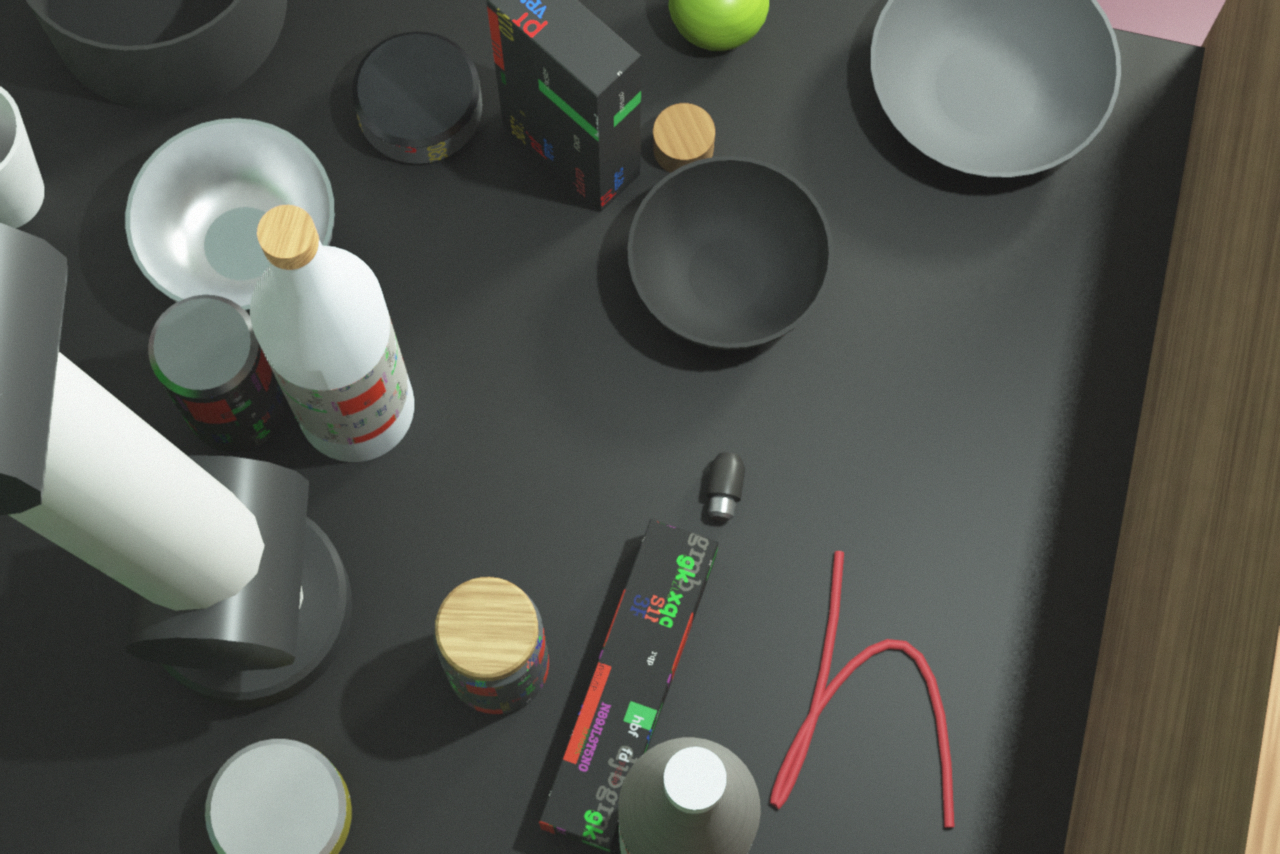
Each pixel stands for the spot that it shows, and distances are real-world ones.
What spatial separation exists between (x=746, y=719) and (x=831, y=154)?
389 millimetres

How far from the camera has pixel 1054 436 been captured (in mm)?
1426

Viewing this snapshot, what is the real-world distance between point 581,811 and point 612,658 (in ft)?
0.311

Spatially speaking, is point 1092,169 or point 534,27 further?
point 1092,169

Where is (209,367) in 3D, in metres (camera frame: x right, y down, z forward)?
(-0.257, -0.036, 1.310)

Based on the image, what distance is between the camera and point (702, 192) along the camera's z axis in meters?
1.452

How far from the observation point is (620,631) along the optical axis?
134.9 cm

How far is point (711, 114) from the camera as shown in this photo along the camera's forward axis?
1.493 metres

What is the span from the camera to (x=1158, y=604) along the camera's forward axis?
4.009 feet

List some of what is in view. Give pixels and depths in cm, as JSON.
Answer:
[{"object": "cylinder", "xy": [682, 136], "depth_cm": 145.9}, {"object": "bowl", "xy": [996, 79], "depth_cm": 149.7}]

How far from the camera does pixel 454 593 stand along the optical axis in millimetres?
1275

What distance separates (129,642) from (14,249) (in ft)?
1.230

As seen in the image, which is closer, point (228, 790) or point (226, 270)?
point (228, 790)

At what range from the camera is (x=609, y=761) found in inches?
52.20

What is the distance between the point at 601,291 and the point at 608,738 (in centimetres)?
30.5

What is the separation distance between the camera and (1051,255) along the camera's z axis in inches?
57.62

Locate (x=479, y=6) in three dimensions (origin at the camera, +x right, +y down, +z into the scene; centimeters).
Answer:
(-11.1, -29.0, 151.6)
